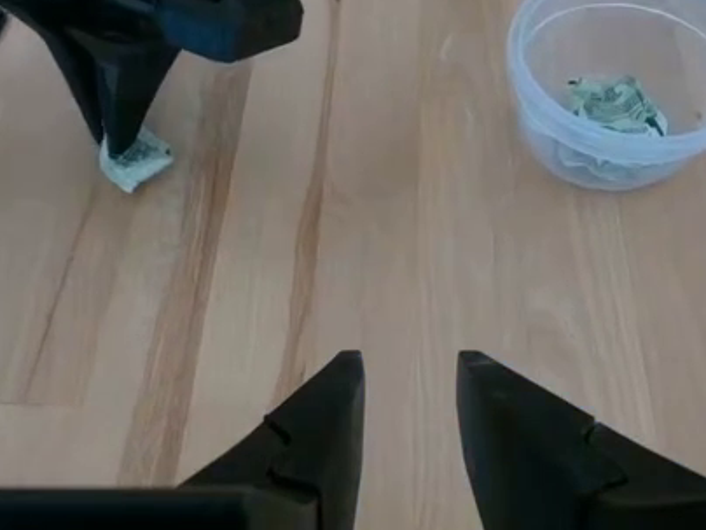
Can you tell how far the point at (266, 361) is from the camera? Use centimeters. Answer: 23.9 centimeters
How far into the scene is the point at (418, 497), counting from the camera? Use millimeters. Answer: 211 millimeters
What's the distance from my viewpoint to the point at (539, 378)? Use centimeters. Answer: 22.8 centimeters
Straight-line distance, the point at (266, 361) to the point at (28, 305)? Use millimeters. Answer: 117 millimeters
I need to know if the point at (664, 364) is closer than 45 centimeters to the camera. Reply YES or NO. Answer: YES
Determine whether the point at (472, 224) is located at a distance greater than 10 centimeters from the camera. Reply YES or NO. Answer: YES
